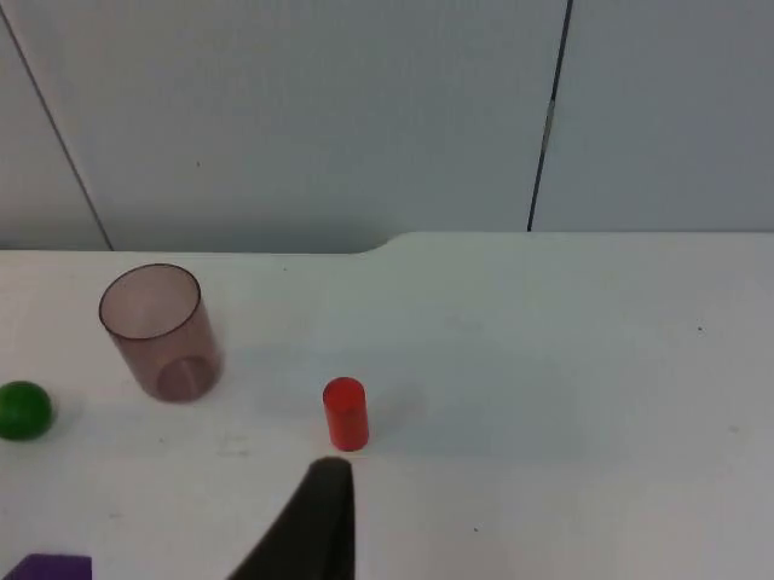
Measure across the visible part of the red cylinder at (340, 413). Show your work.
Actual span ≈ 2.7 cm
Endpoints: (327, 415), (365, 412)
Apparent span = √((365 − 327)² + (415 − 412)²) = 38 px
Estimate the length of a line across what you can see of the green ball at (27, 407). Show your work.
Actual span ≈ 4.2 cm
Endpoints: (27, 382), (27, 439)
Apparent span = 439 − 382 = 57 px
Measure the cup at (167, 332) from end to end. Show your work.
Actual span ≈ 11.0 cm
Endpoints: (130, 270), (204, 392)
Apparent span = √((204 − 130)² + (392 − 270)²) = 143 px
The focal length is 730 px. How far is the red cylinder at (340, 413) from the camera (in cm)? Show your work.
Distance from the camera = focal length × actual span / apparent span = 730 × 2.7 / 38 = 51.9 cm
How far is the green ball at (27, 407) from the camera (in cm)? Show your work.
Distance from the camera = focal length × actual span / apparent span = 730 × 4.2 / 57 = 53.8 cm
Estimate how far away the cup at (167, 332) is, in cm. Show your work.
Distance from the camera = focal length × actual span / apparent span = 730 × 11.0 / 143 = 56.2 cm
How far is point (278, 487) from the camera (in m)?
0.531
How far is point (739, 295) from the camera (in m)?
0.638
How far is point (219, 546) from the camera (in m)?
0.504
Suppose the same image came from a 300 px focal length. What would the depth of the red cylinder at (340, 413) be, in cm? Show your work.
Distance from the camera = focal length × actual span / apparent span = 300 × 2.7 / 38 = 21.3 cm
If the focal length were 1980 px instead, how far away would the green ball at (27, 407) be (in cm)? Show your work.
Distance from the camera = focal length × actual span / apparent span = 1980 × 4.2 / 57 = 145.9 cm
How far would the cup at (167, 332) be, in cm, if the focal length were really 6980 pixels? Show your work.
Distance from the camera = focal length × actual span / apparent span = 6980 × 11.0 / 143 = 536.9 cm
